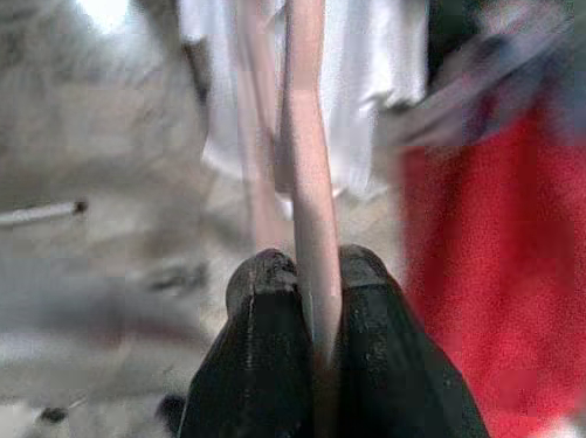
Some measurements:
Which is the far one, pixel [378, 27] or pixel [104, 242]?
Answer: pixel [104, 242]
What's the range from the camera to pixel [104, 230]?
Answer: roughly 41.1in
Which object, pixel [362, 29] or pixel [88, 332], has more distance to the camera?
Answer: pixel [362, 29]
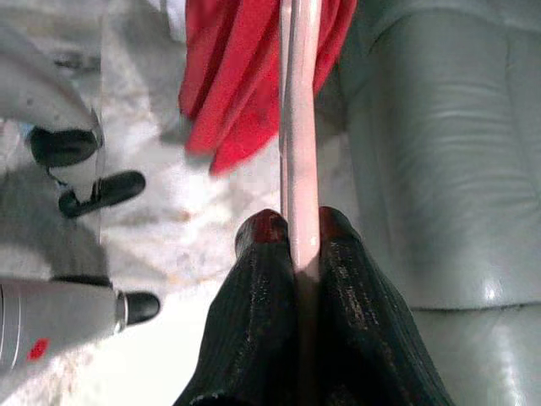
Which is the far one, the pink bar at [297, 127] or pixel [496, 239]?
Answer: pixel [496, 239]
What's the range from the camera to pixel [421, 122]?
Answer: roughly 22.8in
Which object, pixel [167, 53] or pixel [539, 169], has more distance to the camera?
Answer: pixel [167, 53]
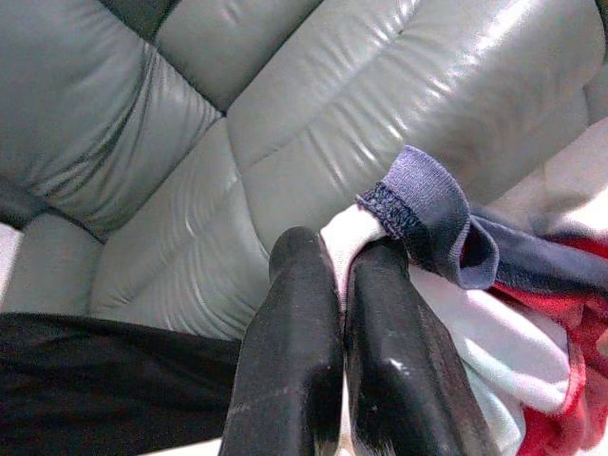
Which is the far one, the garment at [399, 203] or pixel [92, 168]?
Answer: pixel [92, 168]
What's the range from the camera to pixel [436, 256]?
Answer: roughly 3.4in
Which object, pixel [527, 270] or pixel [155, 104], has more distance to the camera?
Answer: pixel [155, 104]
